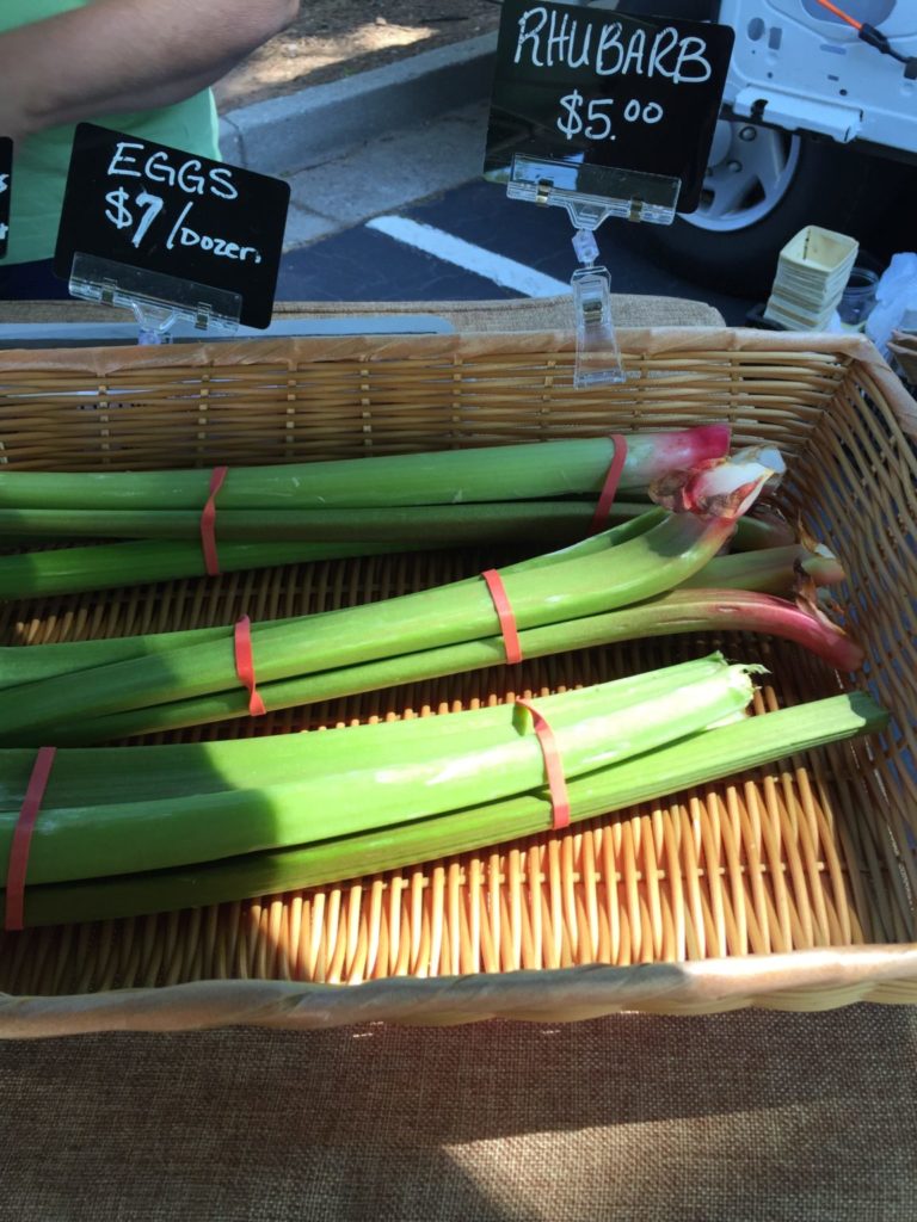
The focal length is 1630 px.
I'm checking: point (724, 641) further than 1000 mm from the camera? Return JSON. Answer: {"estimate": false}
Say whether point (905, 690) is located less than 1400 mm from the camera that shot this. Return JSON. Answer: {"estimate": true}
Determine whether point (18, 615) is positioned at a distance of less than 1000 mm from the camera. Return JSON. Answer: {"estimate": true}
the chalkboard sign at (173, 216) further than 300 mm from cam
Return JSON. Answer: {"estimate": true}
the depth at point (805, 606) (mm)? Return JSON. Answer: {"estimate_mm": 660}
